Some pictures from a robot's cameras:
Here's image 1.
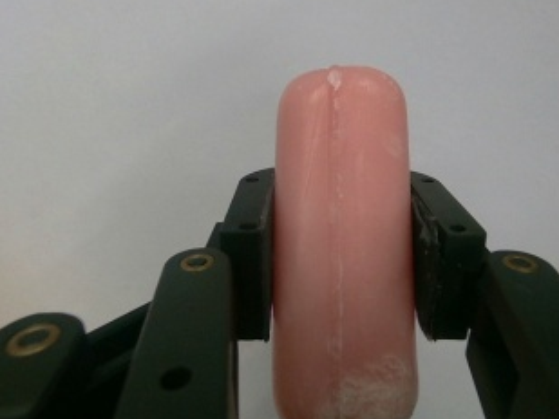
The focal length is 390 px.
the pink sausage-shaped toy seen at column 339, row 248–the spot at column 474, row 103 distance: 172 mm
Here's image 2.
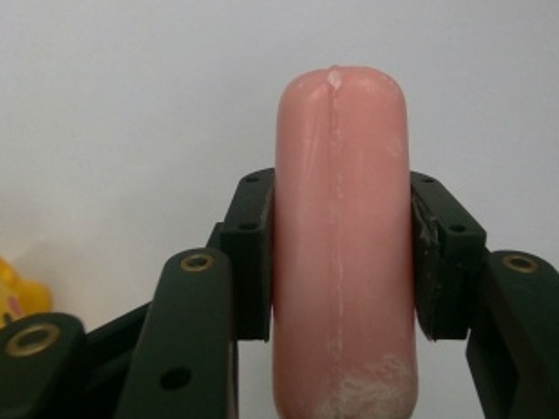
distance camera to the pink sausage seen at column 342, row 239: 71 mm
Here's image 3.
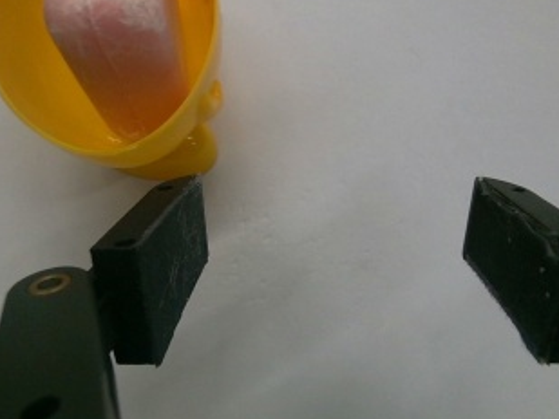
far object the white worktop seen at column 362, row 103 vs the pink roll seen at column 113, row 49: the white worktop
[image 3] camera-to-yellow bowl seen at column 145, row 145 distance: 119 mm
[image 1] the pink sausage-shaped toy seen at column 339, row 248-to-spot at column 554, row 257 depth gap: 104 mm
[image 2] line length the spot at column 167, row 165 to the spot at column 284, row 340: 183 mm
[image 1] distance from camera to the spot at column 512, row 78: 205 mm
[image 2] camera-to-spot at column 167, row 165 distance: 237 mm
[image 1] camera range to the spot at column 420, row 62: 210 mm
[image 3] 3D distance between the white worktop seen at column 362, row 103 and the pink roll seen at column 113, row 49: 123 mm
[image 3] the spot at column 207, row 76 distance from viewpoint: 127 mm
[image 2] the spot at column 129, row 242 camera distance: 222 mm
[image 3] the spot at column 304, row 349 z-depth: 142 mm
